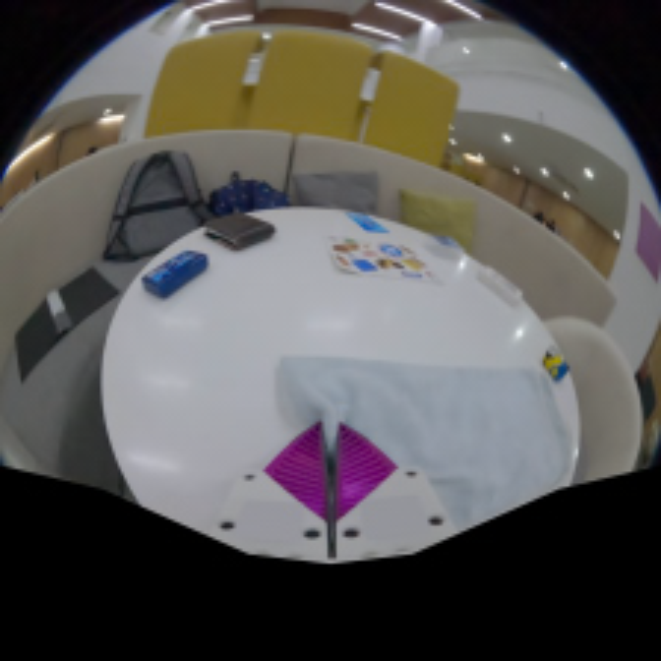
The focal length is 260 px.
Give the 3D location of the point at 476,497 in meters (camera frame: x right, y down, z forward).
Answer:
(0.122, 0.140, 0.153)

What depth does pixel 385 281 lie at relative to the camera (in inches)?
16.29

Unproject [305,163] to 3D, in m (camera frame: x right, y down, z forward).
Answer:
(-0.126, -0.822, 1.085)

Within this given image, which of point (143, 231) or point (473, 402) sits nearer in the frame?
point (473, 402)

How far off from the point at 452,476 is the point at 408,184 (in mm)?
1345

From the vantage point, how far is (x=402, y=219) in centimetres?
120.6

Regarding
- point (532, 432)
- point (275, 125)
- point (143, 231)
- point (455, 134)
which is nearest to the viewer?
point (532, 432)

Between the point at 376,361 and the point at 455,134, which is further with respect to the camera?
the point at 455,134

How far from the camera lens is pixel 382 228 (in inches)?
24.75

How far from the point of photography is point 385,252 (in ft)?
1.67

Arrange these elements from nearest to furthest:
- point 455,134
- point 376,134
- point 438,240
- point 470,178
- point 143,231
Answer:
point 438,240, point 143,231, point 376,134, point 455,134, point 470,178

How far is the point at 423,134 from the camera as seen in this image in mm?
1120

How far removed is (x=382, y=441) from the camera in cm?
18.8

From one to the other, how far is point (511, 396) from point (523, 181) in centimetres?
895.8

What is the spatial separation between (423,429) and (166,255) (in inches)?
17.59

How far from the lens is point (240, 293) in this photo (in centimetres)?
32.0

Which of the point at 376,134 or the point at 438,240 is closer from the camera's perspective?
the point at 438,240

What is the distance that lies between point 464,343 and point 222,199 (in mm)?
998

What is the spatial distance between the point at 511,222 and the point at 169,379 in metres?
1.47

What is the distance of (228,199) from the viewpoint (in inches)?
35.22

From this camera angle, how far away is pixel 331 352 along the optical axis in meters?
0.28

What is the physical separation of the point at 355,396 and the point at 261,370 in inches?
3.64

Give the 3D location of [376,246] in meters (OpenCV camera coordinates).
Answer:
(0.096, -0.177, 0.525)
